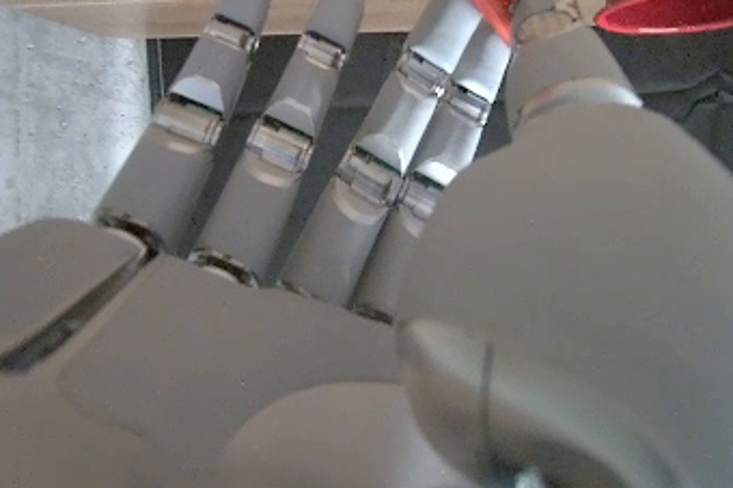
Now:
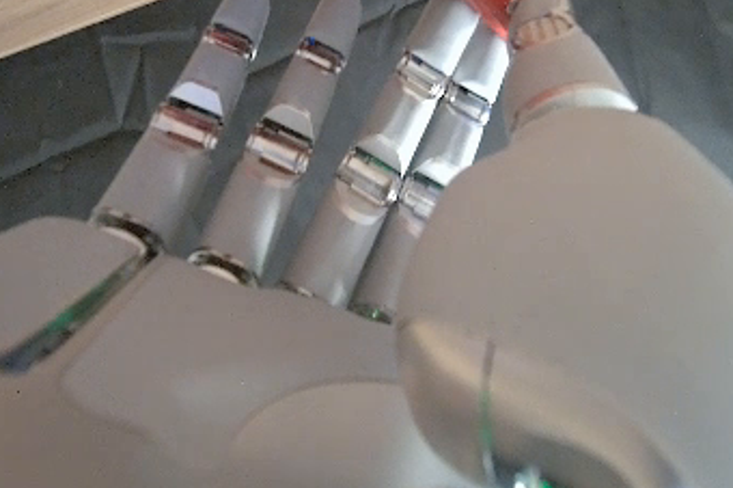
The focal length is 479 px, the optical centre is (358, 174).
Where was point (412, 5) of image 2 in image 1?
hidden
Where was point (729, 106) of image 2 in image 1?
out of view
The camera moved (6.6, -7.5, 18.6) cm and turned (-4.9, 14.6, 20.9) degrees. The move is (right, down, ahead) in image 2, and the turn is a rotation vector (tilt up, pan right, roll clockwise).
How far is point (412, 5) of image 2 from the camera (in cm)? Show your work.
Match in image 1: hidden, so can't triangulate
Depth by eye ≈ 48.2 cm
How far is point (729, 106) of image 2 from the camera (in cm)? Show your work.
Match in image 1: out of view, so can't triangulate
Depth by eye ≈ 51.8 cm
